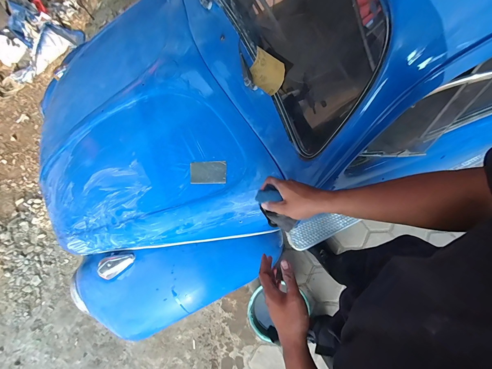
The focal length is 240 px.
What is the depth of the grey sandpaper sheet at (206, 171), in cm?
77.1
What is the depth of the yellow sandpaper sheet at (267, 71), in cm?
74.1
